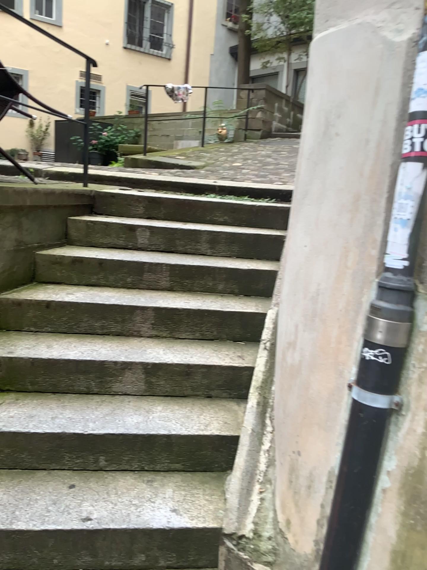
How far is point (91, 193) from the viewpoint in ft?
10.8

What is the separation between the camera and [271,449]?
1.73m

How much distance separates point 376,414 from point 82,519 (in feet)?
3.62

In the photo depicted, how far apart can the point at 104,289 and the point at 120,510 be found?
126 centimetres

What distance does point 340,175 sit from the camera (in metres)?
1.50

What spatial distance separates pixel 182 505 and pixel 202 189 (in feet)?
8.42

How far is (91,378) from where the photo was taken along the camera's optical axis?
223 cm

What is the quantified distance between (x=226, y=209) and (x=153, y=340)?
1.42 metres

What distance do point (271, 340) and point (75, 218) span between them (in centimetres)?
171

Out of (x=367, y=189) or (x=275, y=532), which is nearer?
(x=367, y=189)

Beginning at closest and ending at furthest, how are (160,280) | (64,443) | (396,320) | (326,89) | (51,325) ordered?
(396,320), (326,89), (64,443), (51,325), (160,280)

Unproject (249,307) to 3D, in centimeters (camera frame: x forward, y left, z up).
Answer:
(267, -21, -16)

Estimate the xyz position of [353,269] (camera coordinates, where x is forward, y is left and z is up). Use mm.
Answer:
(1413, -422, 28)

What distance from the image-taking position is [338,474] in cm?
134

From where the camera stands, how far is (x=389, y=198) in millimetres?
1287

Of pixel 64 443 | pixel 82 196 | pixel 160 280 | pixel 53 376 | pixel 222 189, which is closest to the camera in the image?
pixel 64 443

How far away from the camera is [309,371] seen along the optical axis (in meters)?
1.56

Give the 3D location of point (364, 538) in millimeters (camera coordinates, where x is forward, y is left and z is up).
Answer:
(1326, -427, -730)

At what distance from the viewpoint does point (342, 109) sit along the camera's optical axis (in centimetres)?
151

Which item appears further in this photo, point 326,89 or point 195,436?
point 195,436

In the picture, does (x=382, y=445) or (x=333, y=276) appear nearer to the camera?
(x=382, y=445)

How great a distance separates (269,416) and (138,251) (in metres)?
1.51

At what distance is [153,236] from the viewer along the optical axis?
10.5 feet
